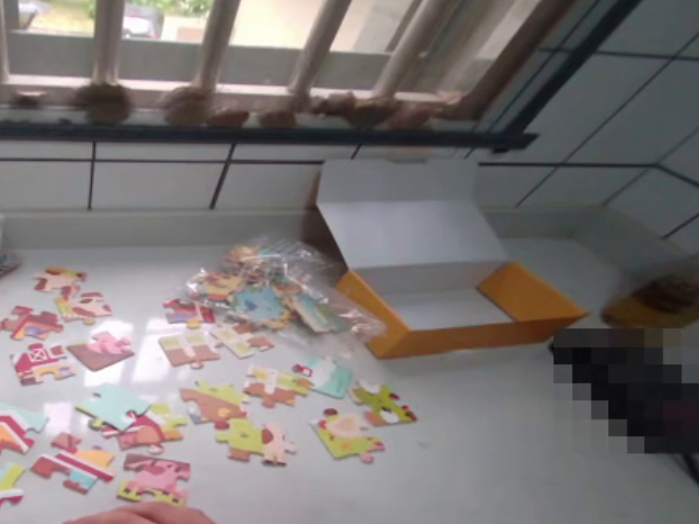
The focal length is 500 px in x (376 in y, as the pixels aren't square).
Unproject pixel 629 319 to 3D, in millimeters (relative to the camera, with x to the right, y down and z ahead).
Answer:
(289, 98, 745)

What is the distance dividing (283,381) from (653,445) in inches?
15.39

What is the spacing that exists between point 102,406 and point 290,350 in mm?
213

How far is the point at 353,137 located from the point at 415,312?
10.64 inches

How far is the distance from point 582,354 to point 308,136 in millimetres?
436

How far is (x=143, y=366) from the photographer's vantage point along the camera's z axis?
431mm

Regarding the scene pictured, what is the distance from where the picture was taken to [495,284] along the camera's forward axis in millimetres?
748

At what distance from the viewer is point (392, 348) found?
0.579 meters

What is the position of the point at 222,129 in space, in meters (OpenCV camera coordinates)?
(-0.128, -0.184, 0.556)

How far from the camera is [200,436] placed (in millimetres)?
387

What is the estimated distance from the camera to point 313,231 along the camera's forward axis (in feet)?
2.366

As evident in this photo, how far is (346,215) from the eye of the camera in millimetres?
645

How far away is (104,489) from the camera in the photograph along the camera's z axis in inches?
12.12

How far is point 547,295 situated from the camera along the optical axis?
0.703 m

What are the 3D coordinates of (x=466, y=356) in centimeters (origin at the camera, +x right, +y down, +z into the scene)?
(11.8, 13.8, 62.3)

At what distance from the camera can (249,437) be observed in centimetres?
40.6
